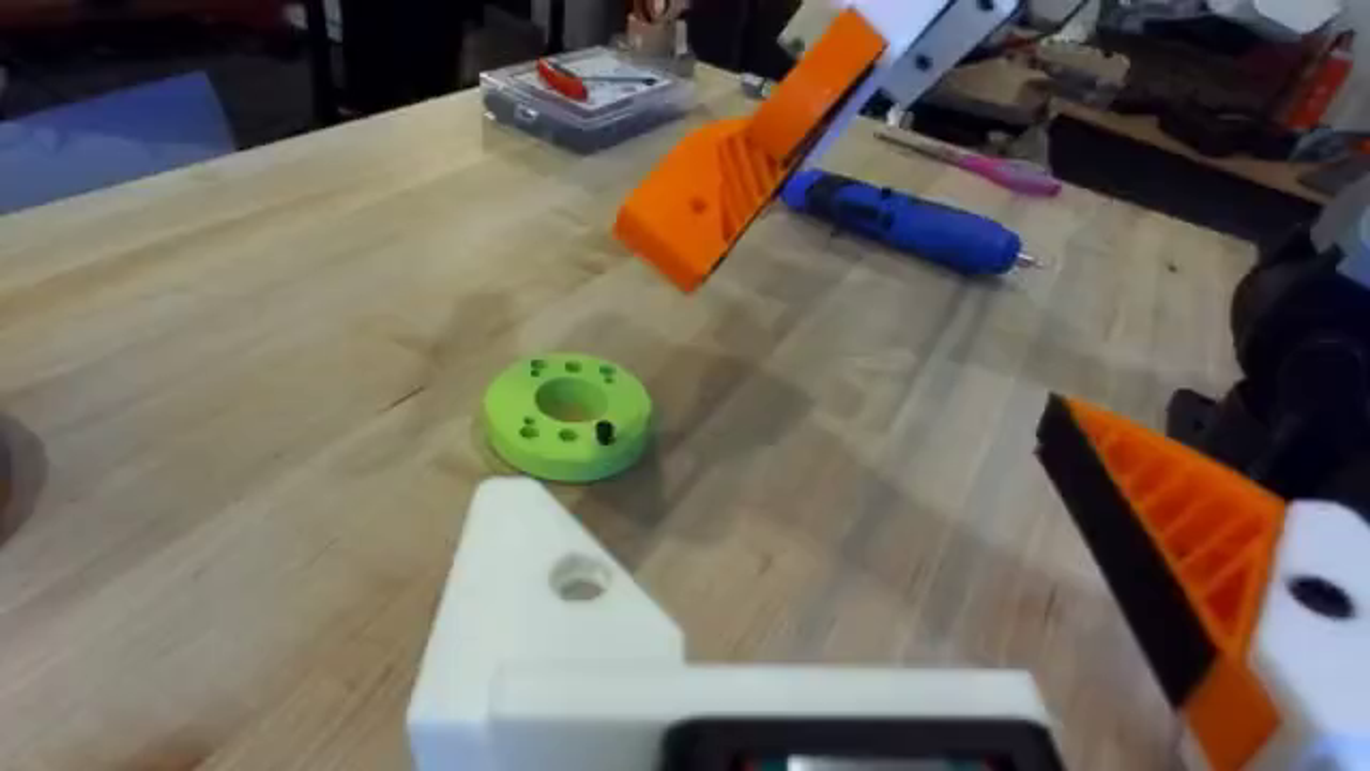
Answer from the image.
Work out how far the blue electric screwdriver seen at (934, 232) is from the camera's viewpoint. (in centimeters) 63.1 centimeters
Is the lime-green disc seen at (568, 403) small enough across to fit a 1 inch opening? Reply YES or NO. NO
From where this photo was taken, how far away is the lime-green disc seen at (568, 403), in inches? 16.9 inches
